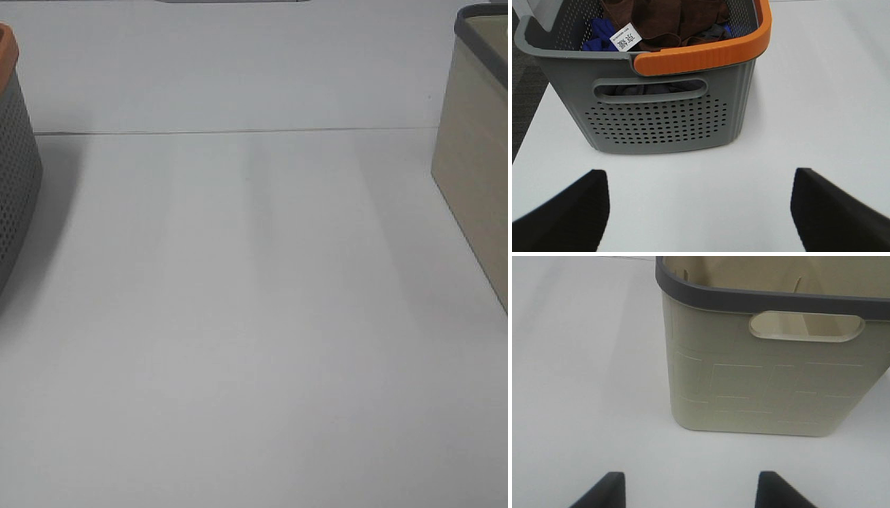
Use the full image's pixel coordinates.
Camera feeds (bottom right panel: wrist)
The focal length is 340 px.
the beige basket near x=765, y=392 left-right relation to gripper: Right
end effector to the beige basket near x=765, y=392 axial: 23.5 cm
